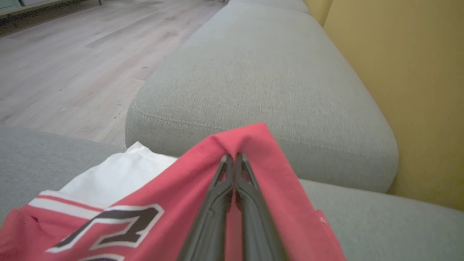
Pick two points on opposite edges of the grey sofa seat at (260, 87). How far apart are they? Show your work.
Physical size ≈ 50.3 cm
Edge pixels: (157, 69), (378, 109)
Size in pixels = √((378 − 157)² + (109 − 69)²) = 225 px
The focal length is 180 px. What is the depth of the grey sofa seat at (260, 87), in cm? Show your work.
Depth = focal length × physical size / size in pixels = 180 × 50.3 / 225 = 40.2 cm
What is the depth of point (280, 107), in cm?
33.5
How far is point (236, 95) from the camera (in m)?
0.343
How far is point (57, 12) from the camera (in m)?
1.783
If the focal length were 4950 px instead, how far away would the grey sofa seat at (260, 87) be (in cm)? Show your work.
Depth = focal length × physical size / size in pixels = 4950 × 50.3 / 225 = 1106.6 cm
